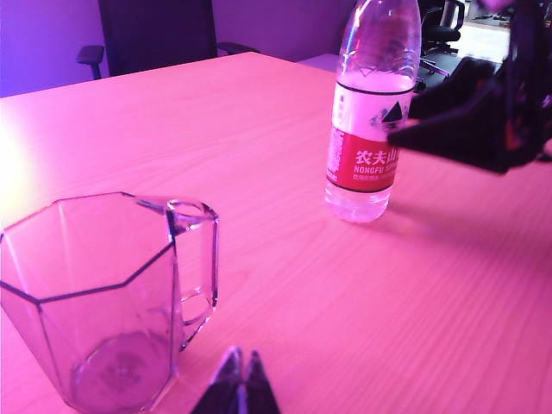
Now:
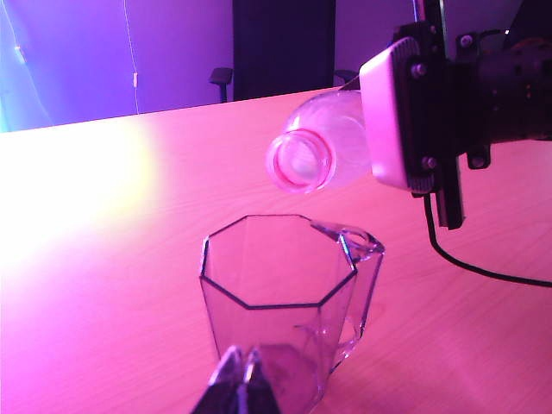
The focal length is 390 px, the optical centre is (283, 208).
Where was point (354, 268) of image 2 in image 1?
[172, 240]
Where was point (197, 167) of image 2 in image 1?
[48, 155]
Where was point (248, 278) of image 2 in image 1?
[78, 268]
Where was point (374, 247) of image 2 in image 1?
[207, 215]
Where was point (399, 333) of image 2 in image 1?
[261, 296]
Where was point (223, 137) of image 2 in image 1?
[81, 119]
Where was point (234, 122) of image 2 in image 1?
[94, 101]
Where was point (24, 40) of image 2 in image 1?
out of view
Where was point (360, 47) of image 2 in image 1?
[243, 18]
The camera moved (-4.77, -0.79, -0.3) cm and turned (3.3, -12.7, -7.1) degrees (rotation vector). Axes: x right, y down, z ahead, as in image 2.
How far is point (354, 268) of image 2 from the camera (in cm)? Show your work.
Same point in image 1: (172, 240)
Lens distortion: small
With the camera's turn undone = (172, 240) rotated by (-3.3, 12.7, 7.1) degrees = (256, 253)
Parallax in x = 256 - 354 = -98 px
Pixels from centre = 256 - 283 = -27 px
Depth = (focal length × move right - pixels from centre × move ahead) / parallax = (390 × (-4.77) - (-27) × (-0.3)) / (-98) = (-1860.3 - 8.1) / (-98) = -1868.4 / (-98) = 19.1 cm
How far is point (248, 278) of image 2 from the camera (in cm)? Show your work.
Same point in image 1: (78, 268)
Lens distortion: small
With the camera's turn undone = (78, 268) rotated by (-3.3, 12.7, 7.1) degrees = (170, 266)
Parallax in x = 170 - 248 = -78 px
Pixels from centre = 170 - 283 = -113 px
Depth = (focal length × move right - pixels from centre × move ahead) / parallax = (390 × (-4.77) - (-113) × (-0.3)) / (-78) = (-1860.3 - 33.9) / (-78) = -1894.2 / (-78) = 24.3 cm
